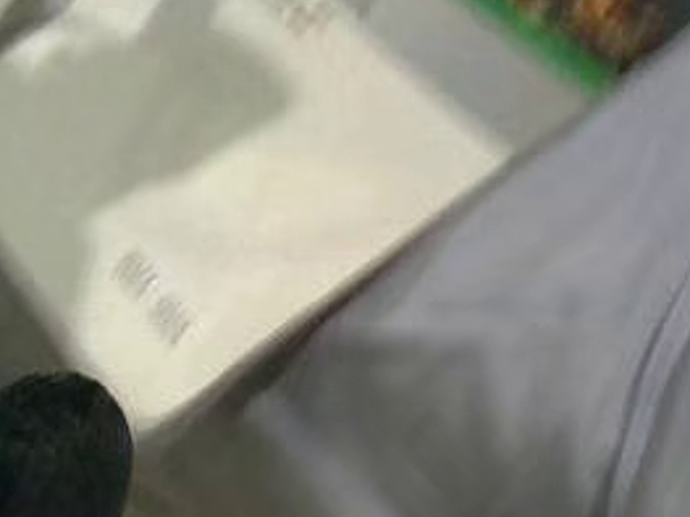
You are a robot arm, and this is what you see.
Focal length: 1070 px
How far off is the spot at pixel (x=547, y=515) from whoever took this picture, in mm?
306
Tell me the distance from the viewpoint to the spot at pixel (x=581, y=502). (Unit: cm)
29.7
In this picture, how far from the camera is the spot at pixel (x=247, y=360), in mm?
310
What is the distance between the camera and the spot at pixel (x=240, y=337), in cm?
31.1
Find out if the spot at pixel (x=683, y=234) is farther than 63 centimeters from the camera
No.
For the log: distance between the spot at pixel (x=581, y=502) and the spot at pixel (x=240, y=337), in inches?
4.3
